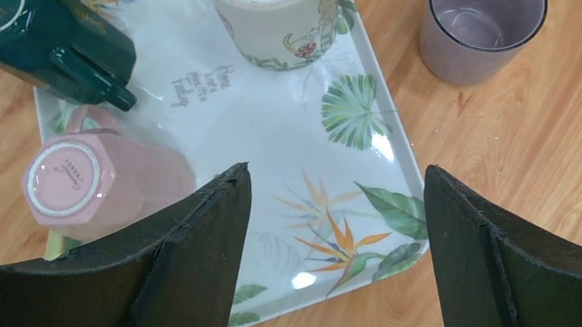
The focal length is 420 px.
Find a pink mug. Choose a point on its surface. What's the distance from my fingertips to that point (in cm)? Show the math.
Where the fingertips would meet: at (336, 174), depth ≈ 14.9 cm
Pink mug: at (100, 179), depth ≈ 26.3 cm
Ahead = object depth - fingertip depth = 26.3 - 14.9 = 11.4 cm
Right of the fingertips ≈ -14.9 cm
Down from the fingertips ≈ 1.7 cm
Straight-line distance = √(ahead² + right² + down²) = √(11.4² + (-14.9)² + 1.7²) = 18.8 cm
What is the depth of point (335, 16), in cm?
37.3
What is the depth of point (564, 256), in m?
0.075
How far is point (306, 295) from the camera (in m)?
0.345
